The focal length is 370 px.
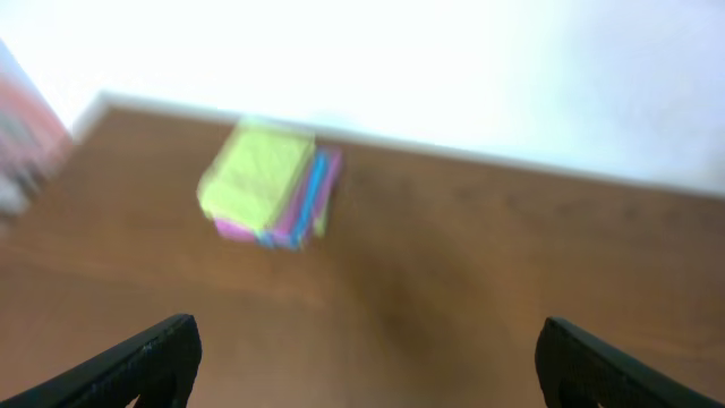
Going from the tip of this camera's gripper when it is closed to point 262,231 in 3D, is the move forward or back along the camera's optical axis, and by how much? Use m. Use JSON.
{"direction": "forward", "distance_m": 0.389}

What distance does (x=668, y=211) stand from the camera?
0.727 meters

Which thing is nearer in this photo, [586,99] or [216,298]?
[216,298]

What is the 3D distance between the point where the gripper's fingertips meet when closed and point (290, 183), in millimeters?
428

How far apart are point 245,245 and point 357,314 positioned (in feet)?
0.683

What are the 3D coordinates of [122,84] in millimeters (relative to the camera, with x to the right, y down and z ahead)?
(-499, -248, 753)

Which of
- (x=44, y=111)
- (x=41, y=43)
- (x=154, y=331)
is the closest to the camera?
(x=154, y=331)

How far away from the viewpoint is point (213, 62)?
686 millimetres

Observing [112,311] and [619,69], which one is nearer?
[112,311]

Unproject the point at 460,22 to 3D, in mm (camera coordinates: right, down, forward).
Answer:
(149, -284, 570)

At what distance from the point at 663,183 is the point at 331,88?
0.721 meters

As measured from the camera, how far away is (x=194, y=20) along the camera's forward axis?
0.626m

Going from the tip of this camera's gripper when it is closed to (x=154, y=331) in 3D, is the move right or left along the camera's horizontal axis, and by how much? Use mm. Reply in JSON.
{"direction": "left", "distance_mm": 45}

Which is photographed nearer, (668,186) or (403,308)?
(403,308)

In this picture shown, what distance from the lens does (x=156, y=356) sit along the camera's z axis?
7.7cm

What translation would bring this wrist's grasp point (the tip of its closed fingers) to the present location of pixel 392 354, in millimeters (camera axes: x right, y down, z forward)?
(40, 175, 416)

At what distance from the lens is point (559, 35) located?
56.4cm

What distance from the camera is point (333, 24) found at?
600 mm

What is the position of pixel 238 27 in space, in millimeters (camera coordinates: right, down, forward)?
(-216, -303, 626)

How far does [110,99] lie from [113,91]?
31mm

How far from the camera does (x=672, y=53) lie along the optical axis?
22.15 inches

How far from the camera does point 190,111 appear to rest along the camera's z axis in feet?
2.479

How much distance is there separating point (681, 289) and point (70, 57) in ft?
3.962

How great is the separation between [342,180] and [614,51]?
489 mm

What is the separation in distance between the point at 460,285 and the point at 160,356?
0.552 metres

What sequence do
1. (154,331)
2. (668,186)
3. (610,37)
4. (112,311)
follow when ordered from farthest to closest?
1. (668,186)
2. (610,37)
3. (112,311)
4. (154,331)

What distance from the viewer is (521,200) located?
0.704m
